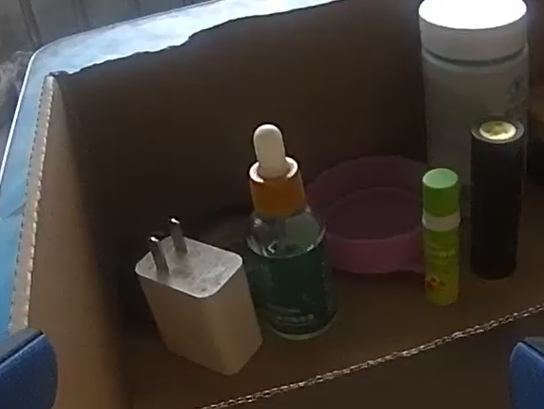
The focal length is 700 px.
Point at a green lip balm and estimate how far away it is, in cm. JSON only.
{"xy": [439, 247], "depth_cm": 28.9}
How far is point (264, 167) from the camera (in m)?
0.266
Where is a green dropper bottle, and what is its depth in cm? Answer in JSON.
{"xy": [288, 256], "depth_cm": 27.7}
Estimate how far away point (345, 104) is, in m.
0.355
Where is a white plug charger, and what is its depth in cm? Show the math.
Position in the image: (199, 308)
Edge pixels: (172, 227), (231, 375)
Size in the image = sqrt((231 - 172)^2 + (375 - 227)^2) = 159 px
Physical size ≈ 6.6 cm
Depth = focal length * physical size / size in the image = 700 * 6.6 / 159 = 29.1 cm
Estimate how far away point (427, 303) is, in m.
0.310
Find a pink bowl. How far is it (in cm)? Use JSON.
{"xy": [371, 219], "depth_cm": 34.8}
